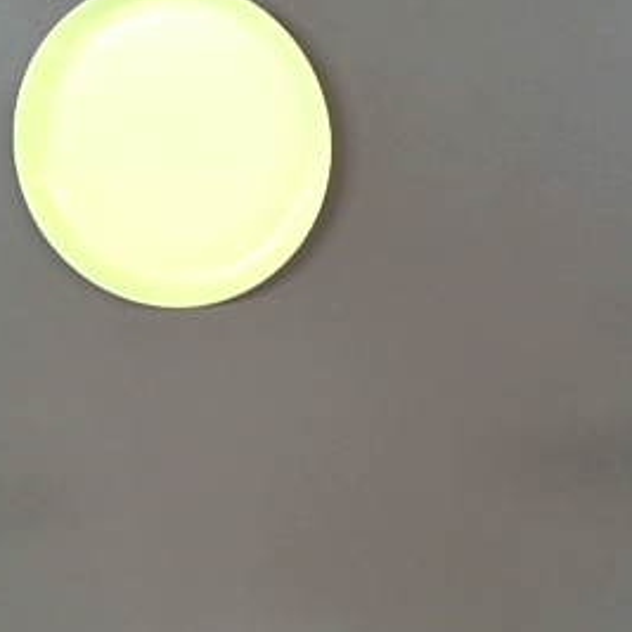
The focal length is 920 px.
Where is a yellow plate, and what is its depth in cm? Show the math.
Pixel: (176, 140)
Opposite edges: (56, 26), (288, 259)
Span in pixels = √((288 − 56)² + (259 − 26)²) = 329 px
Physical span ≈ 18.7 cm
Depth = focal length × physical span ÷ span in pixels = 920 × 18.7 ÷ 329 = 52.3 cm
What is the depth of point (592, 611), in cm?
60.8
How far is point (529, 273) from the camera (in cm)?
54.8
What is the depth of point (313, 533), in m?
0.61
